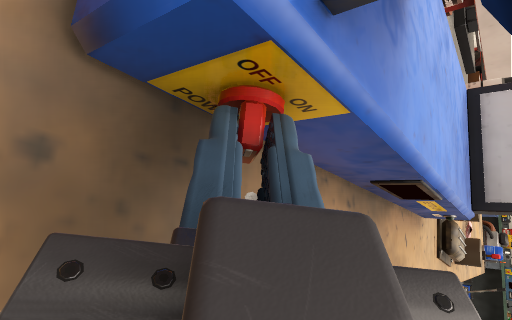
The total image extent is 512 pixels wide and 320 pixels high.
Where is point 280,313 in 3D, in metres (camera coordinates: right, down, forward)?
(0.003, 0.019, 0.041)

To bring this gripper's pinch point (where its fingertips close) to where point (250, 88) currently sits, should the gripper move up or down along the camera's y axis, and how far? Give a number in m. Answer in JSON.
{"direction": "up", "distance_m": 0.019}

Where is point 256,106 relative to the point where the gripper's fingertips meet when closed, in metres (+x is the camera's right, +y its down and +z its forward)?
(0.003, -0.011, -0.017)

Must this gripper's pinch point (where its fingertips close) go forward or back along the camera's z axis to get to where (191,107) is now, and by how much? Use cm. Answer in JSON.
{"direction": "forward", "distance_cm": 3.1}

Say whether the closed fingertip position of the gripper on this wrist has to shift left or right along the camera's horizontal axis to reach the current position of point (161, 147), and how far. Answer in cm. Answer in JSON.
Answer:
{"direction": "left", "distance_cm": 4.6}

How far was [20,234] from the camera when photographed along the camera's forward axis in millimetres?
120

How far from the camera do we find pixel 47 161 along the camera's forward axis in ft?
0.420

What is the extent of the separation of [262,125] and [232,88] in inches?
0.86

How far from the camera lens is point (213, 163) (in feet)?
0.368

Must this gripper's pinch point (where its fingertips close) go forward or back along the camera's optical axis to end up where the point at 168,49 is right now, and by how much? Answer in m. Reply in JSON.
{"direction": "back", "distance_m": 0.034}

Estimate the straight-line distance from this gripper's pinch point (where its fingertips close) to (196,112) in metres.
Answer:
0.049

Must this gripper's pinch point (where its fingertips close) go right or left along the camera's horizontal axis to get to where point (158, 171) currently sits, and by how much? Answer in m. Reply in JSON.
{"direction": "left", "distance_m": 0.047}

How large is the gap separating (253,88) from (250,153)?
0.028 metres

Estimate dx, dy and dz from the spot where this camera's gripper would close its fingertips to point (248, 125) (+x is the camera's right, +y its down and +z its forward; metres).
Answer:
(0.000, -0.002, -0.019)

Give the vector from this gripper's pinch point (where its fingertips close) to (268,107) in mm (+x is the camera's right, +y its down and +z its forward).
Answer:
(8, -12, -9)

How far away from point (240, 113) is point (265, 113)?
0.011 m

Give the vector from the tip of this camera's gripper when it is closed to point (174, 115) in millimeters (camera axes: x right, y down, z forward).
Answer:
(-41, -12, 21)

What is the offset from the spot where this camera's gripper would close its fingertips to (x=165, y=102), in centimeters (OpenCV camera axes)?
(-4.5, -1.8, 1.6)

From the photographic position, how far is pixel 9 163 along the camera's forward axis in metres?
0.118

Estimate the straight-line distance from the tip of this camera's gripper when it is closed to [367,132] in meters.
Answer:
0.076
